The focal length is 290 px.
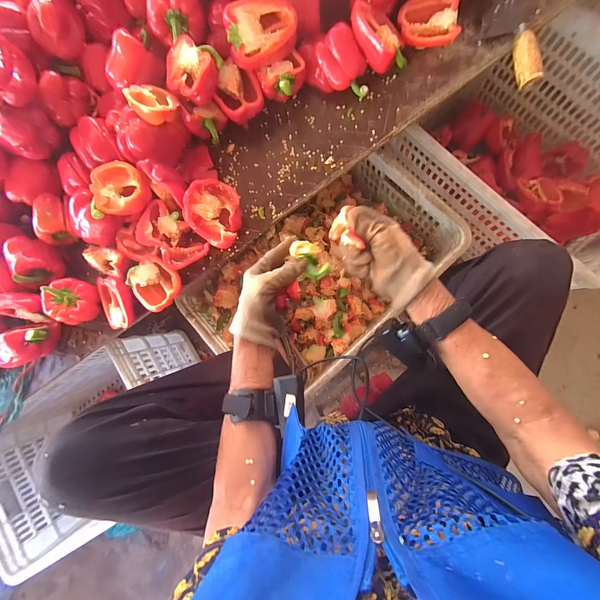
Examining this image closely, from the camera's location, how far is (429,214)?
0.574 m

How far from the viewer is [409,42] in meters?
0.455

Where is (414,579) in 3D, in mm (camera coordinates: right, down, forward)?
(63, 154, 165)

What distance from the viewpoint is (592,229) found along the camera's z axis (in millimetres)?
651

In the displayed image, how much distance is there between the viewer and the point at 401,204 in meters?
0.635

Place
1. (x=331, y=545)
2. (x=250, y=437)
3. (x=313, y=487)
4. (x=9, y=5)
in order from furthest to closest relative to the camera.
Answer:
(x=9, y=5), (x=250, y=437), (x=313, y=487), (x=331, y=545)

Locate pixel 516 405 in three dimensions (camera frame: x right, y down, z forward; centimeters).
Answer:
(22.0, 10.6, 29.5)

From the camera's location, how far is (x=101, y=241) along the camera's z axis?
53.4 cm

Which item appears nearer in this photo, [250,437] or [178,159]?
[250,437]

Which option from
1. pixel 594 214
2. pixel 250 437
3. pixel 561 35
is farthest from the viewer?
pixel 594 214

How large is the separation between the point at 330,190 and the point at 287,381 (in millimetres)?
536

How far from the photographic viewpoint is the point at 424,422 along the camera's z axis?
0.409m

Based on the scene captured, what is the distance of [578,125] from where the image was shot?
614 millimetres

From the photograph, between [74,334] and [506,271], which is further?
[74,334]

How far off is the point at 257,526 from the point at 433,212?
56.3 centimetres

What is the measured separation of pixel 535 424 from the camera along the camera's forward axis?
0.936 ft

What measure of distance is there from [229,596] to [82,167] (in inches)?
25.40

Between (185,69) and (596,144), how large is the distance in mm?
851

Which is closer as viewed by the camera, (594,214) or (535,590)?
(535,590)

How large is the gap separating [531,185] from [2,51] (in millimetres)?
1046

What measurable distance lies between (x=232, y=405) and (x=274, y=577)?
183 mm

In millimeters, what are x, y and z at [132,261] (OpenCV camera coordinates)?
(-312, -72, 534)

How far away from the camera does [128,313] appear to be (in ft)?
1.704
